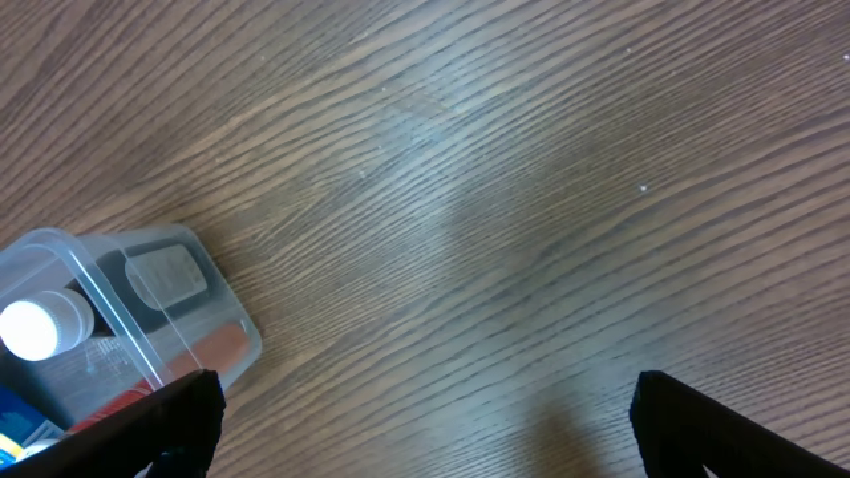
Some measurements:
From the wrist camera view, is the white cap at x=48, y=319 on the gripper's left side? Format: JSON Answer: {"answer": true}
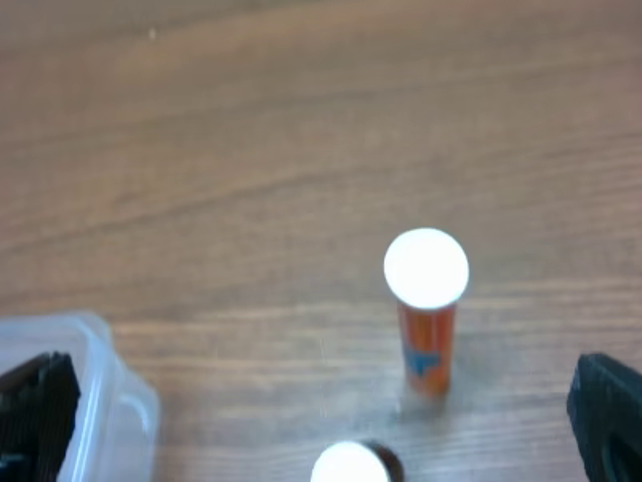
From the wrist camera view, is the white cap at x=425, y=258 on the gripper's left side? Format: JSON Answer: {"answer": false}
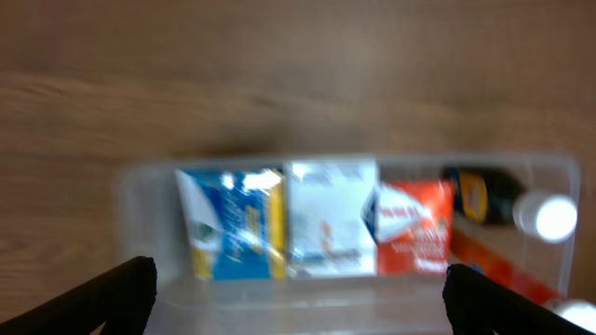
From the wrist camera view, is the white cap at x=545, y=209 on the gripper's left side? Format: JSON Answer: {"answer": false}
